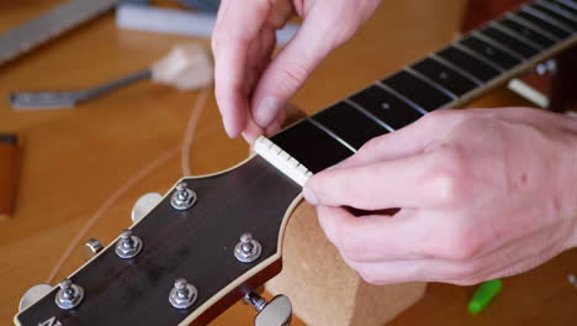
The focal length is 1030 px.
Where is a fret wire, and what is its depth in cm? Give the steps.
Location: (523, 35)
Edges: (498, 22), (554, 43)
Apparent size = sqrt((554 - 498)^2 + (43 - 22)^2) = 60 px
Real size ≈ 4.9 cm
Depth = focal length * real size / apparent size = 1030 * 4.9 / 60 = 84.1 cm
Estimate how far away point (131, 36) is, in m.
0.933
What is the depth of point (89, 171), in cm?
81.1
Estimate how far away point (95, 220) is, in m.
0.776
